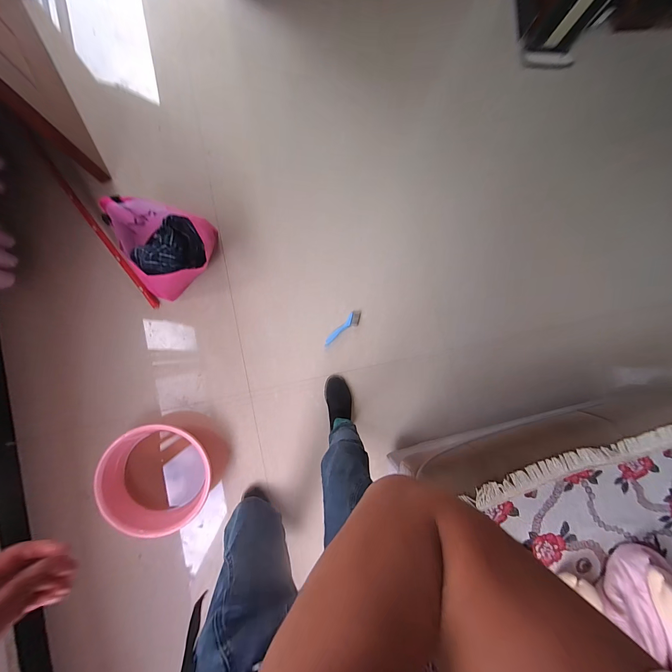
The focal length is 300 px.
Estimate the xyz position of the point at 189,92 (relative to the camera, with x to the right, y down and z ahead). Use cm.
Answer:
(-57.5, -95.7, 117.5)

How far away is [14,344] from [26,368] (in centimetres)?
9.1

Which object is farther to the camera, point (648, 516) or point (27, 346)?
point (27, 346)

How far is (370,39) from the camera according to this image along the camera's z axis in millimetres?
1356

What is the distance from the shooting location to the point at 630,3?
1.264 m

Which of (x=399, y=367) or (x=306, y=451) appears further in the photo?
(x=399, y=367)

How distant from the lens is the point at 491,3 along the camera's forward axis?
126.0 cm

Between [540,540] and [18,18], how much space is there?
232.7 cm

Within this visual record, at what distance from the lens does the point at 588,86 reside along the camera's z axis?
5.116ft

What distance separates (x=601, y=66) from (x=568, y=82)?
0.141 metres

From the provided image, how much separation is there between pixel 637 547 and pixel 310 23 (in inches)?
85.55

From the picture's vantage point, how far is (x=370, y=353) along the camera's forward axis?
3.998 ft

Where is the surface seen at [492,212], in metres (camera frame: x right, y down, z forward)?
(1.093, -0.860, 2.084)

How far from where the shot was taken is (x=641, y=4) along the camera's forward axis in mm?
1270

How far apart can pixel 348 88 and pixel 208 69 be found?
617 millimetres

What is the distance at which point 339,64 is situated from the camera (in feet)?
4.514

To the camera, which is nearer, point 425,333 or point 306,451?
point 306,451

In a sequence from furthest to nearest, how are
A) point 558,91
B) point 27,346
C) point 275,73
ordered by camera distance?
point 558,91 > point 275,73 > point 27,346

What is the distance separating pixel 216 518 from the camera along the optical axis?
107.8 centimetres

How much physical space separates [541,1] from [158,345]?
80.12 inches

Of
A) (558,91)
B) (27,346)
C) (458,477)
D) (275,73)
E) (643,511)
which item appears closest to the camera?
(458,477)

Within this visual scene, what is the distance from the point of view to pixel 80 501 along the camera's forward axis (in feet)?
3.319

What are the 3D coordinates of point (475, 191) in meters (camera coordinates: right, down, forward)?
(0.932, -0.965, 1.992)
